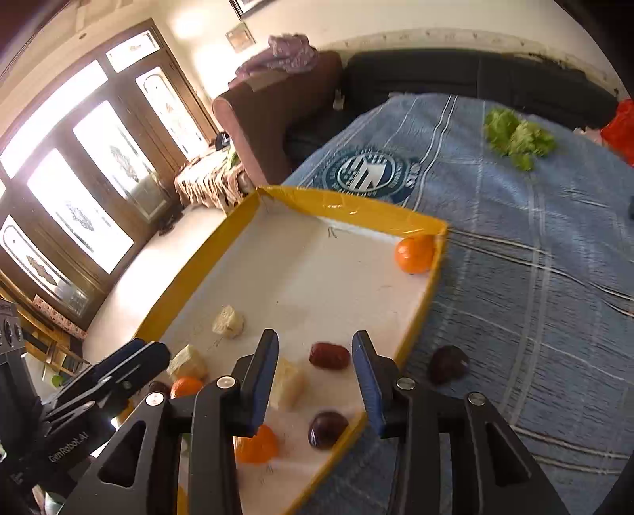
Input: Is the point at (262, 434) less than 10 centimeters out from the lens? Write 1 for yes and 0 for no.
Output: 0
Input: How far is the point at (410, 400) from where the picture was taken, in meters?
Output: Approximately 0.066 meters.
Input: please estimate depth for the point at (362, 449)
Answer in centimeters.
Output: Approximately 13.4 centimeters.
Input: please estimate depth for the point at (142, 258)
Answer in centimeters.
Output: Approximately 226.6 centimeters.
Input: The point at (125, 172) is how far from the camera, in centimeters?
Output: Approximately 200.0 centimeters.
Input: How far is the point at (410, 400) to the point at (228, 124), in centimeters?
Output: Approximately 136.1 centimeters.
